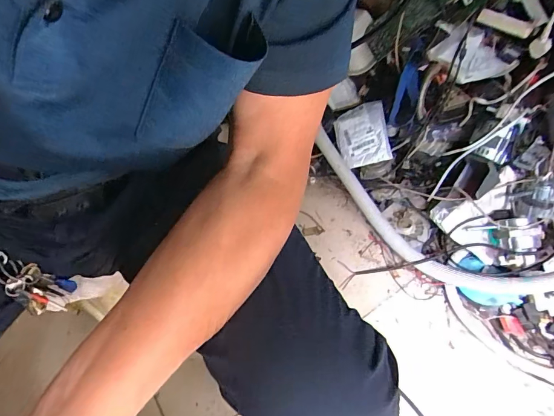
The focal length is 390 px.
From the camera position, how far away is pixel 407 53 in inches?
32.15

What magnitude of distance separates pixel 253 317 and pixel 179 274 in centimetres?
6.5

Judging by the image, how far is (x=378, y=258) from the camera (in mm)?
887

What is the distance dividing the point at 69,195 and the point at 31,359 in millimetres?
596

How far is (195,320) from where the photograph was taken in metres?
0.277

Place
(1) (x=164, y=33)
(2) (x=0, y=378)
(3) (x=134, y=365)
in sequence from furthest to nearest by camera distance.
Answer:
(2) (x=0, y=378)
(3) (x=134, y=365)
(1) (x=164, y=33)

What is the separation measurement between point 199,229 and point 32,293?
29.2 cm

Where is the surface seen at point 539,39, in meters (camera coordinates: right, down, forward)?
(0.481, -0.309, 0.714)

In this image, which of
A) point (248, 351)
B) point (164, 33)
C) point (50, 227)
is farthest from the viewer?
point (50, 227)

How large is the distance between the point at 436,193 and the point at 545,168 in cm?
21.1

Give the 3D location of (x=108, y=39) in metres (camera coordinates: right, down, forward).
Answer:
(-0.089, -0.089, 0.206)

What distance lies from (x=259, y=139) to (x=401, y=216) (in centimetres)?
71.2

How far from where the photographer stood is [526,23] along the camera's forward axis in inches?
28.05

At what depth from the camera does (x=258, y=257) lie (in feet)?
0.973

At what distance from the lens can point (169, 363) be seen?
27.2 centimetres

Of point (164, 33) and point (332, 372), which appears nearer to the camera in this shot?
point (164, 33)

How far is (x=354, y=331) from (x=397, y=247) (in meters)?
0.644

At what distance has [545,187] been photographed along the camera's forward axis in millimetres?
776

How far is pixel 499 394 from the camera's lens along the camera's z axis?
730mm

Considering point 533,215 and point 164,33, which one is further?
point 533,215

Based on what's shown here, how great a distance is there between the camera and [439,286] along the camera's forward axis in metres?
0.834

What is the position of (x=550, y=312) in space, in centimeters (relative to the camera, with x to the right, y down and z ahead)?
(53.7, 20.5, 76.5)

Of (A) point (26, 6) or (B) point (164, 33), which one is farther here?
(B) point (164, 33)
